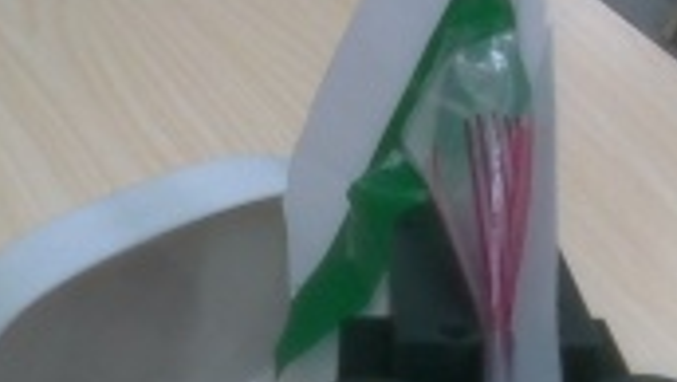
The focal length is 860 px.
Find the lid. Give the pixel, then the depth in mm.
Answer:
[120,368], 153 mm

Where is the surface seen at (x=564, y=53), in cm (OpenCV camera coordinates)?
(14.0, -8.5, 52.4)

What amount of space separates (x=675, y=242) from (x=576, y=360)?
376 millimetres

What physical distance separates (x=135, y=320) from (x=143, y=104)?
0.28 meters

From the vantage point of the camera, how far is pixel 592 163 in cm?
45.3

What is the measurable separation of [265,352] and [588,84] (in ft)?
1.23

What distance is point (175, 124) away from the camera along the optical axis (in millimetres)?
411

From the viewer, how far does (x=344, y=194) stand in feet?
0.35

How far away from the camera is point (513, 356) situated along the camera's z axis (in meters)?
0.08

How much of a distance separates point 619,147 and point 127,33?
272 mm

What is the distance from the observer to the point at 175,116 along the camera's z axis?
1.361ft

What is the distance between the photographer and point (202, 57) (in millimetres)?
450

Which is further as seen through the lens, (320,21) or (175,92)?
(320,21)

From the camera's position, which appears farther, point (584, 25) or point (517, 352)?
point (584, 25)

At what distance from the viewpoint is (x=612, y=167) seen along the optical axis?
0.46 meters

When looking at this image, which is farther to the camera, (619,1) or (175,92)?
(619,1)

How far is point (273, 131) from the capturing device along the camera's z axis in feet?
1.38

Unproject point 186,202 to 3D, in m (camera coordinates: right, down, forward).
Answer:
(-0.024, 0.002, 0.137)
